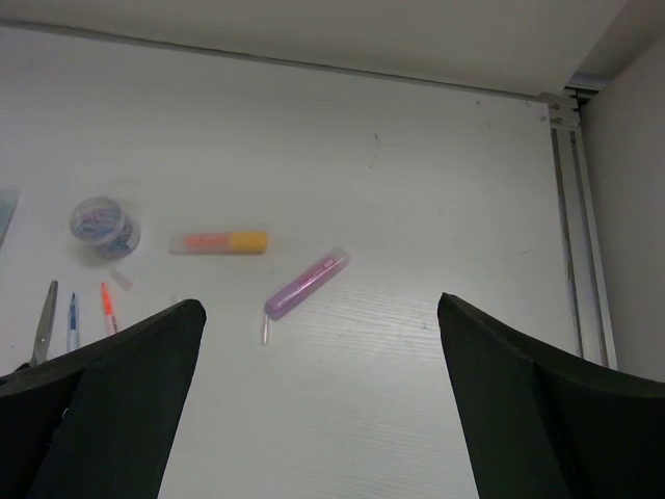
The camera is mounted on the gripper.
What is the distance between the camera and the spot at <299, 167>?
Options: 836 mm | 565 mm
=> 565 mm
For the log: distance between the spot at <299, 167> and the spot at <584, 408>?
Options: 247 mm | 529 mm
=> 529 mm
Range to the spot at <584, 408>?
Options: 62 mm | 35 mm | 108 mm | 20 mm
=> 62 mm
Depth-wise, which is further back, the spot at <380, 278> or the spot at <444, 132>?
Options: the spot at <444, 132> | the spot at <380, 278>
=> the spot at <444, 132>
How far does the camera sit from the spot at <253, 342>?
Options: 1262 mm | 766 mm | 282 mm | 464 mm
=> 464 mm
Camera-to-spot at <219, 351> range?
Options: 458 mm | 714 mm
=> 458 mm
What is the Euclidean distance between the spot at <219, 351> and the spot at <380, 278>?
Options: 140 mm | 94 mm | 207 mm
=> 207 mm
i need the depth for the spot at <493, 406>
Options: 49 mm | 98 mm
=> 98 mm
